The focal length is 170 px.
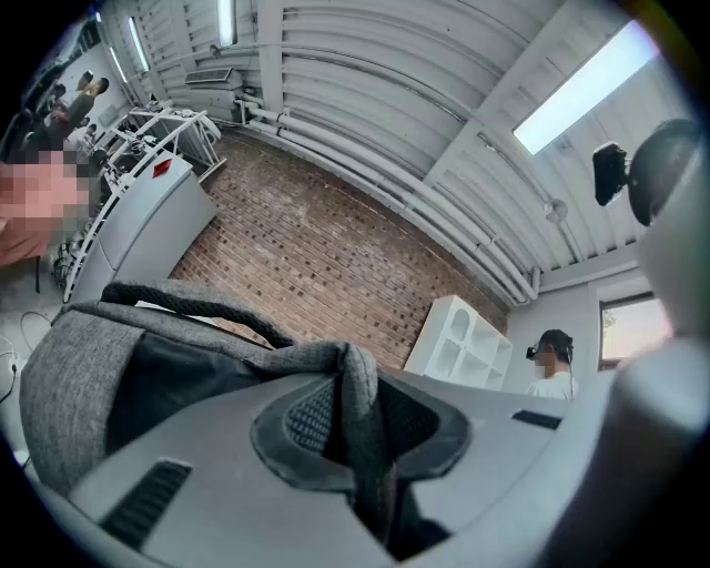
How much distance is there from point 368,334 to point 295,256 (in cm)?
87.7

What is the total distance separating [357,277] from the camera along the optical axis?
1.41 metres

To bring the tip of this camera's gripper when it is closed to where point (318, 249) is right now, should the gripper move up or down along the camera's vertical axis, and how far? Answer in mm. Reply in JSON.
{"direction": "up", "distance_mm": 355}

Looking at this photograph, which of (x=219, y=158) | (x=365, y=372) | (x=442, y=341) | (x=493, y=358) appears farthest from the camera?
(x=219, y=158)

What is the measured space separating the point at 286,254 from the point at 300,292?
0.34m

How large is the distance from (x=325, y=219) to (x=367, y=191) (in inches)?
22.86

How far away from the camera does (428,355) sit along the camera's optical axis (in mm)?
1097

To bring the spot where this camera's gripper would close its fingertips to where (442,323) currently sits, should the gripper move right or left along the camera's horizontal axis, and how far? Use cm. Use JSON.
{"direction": "right", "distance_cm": 66.3}

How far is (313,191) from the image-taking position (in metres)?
1.51

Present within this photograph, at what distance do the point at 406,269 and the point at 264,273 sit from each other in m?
1.25

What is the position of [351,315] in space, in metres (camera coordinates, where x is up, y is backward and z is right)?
(-0.251, -1.328, -0.023)

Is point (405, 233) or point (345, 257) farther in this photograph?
point (405, 233)

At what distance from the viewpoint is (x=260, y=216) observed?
1.34 metres

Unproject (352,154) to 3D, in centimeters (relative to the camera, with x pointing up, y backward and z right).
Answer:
(120.0, -132.2, -1.6)

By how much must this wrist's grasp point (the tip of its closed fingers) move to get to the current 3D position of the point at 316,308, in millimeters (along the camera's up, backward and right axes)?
(-138, -1171, -298)

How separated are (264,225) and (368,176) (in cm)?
103.6

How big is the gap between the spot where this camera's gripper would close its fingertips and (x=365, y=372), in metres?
0.02

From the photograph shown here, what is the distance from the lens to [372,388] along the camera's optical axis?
8.7 cm

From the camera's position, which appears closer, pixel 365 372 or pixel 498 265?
pixel 365 372

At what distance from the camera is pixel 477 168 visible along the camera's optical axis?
1.10 metres

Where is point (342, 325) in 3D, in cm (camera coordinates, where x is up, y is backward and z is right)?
(-32.6, -129.7, -9.3)

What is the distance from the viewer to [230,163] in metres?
1.38

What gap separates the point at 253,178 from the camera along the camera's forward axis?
140.5cm

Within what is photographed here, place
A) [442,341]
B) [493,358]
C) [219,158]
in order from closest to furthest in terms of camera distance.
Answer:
[442,341] < [493,358] < [219,158]

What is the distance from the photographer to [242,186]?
1.36m

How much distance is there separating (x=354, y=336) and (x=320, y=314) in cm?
32.4
